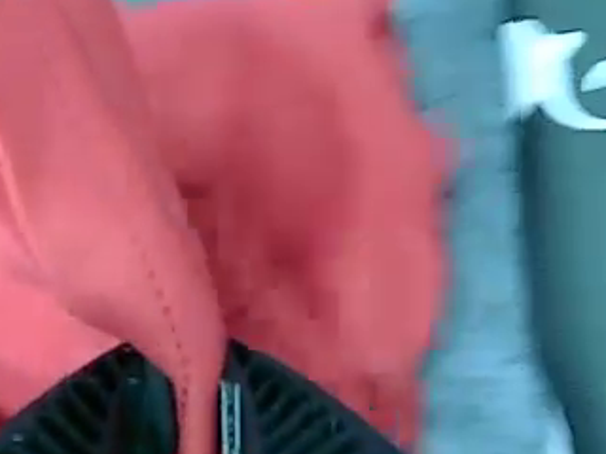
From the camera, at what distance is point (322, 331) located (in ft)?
0.602

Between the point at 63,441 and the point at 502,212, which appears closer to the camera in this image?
the point at 63,441

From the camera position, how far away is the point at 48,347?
0.177 m

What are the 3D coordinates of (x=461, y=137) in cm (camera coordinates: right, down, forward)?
(4.0, -2.3, 22.6)

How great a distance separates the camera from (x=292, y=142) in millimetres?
187

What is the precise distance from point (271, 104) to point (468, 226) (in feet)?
0.225

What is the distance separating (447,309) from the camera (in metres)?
0.228

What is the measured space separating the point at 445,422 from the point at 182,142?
0.105m

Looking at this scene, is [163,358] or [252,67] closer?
[163,358]

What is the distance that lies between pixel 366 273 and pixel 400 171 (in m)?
0.024

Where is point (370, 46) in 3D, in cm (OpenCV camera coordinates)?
(1.5, -4.0, 19.3)

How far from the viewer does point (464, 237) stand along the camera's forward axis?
227 mm

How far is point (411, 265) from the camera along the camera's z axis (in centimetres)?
19.1

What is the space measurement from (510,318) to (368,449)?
0.136 meters

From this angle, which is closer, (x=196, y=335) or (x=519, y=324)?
(x=196, y=335)

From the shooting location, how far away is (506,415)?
0.767 ft

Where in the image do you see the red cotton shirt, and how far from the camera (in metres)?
(296, 201), 0.186 metres

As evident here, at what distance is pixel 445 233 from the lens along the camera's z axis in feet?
0.737
